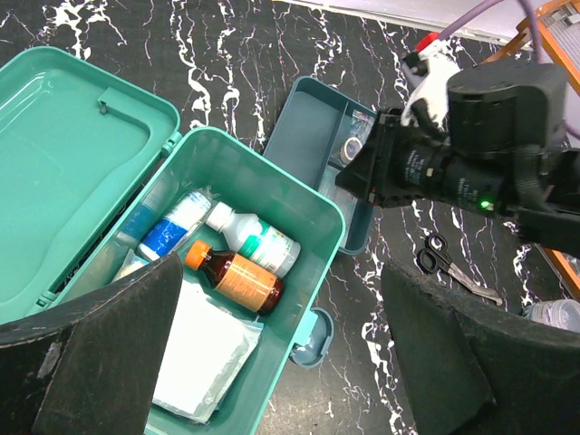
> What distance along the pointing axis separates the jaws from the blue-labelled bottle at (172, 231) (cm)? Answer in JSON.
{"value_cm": 13.2}
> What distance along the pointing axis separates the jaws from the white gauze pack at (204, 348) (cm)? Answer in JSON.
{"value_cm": 2.4}
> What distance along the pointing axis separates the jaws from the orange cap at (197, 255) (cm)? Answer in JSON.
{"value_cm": 11.5}
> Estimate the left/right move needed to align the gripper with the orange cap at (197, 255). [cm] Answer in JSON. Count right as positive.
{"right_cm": -8.3}
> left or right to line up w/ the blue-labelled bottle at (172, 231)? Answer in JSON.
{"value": "left"}
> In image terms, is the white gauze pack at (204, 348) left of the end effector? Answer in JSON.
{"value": true}
